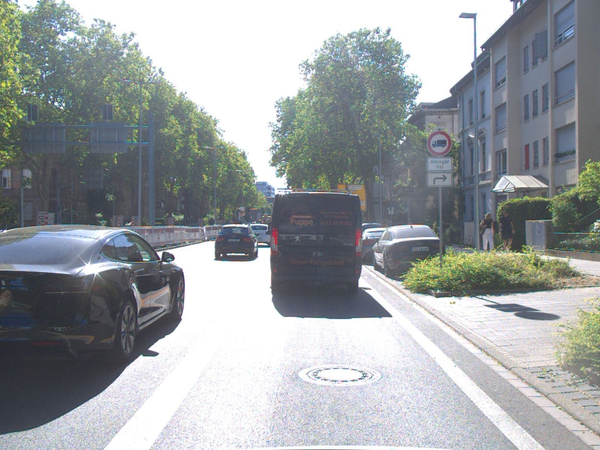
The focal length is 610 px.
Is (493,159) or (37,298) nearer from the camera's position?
(37,298)

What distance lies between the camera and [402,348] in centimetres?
756

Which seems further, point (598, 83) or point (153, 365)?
point (598, 83)

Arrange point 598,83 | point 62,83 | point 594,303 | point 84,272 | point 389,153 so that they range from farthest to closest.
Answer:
point 389,153 → point 62,83 → point 598,83 → point 594,303 → point 84,272

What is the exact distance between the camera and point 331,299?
1250cm

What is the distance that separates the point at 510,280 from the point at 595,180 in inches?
470

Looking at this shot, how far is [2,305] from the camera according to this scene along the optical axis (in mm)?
5335

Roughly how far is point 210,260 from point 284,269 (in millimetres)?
13346

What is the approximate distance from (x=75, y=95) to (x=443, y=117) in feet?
128

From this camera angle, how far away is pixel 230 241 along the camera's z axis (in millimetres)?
25534

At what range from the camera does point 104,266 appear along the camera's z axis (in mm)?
6466

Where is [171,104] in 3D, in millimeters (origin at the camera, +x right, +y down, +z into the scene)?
(-15009, -13553, 71521)

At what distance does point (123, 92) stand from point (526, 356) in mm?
49243

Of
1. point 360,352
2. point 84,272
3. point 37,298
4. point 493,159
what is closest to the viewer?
point 37,298

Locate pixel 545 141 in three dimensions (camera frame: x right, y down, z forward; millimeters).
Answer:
(13839, -4462, 33736)

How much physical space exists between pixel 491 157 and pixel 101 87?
32.8 m

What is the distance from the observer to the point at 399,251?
17271 millimetres

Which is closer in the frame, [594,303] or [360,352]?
[594,303]

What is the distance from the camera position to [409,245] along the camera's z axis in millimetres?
17176

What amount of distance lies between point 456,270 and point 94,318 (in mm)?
9513

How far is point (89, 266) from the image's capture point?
20.1 ft

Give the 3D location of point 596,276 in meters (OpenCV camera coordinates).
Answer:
(6.94, 1.16, 14.00)

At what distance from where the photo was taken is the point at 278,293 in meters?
13.7
